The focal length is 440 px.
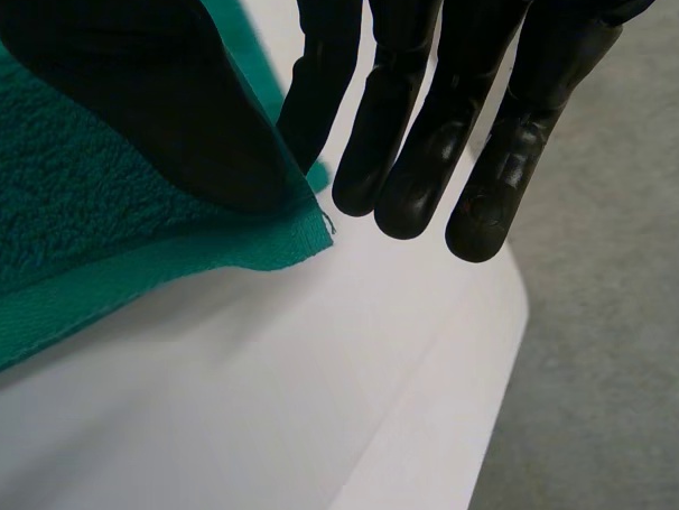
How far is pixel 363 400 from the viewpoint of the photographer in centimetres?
29.0

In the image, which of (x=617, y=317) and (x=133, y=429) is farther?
(x=617, y=317)

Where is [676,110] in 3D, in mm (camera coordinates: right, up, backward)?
(383, 165, -496)

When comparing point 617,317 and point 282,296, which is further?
point 617,317

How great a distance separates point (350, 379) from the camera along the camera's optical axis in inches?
11.24

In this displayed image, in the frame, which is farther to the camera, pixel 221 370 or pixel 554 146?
pixel 554 146

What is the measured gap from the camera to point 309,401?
25.3 cm

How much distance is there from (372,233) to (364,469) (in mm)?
170

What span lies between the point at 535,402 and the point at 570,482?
0.16 meters

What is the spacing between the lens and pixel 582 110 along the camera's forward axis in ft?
1.77

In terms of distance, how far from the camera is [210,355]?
211mm

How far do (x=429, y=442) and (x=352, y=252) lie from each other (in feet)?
0.52

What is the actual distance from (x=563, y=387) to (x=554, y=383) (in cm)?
1.3

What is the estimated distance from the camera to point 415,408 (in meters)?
0.34

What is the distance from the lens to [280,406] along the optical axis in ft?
0.77

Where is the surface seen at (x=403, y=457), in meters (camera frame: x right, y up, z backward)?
(0.045, -0.142, -0.311)

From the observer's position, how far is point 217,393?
0.685 ft

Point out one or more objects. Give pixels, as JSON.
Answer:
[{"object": "towel", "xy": [75, 219]}]
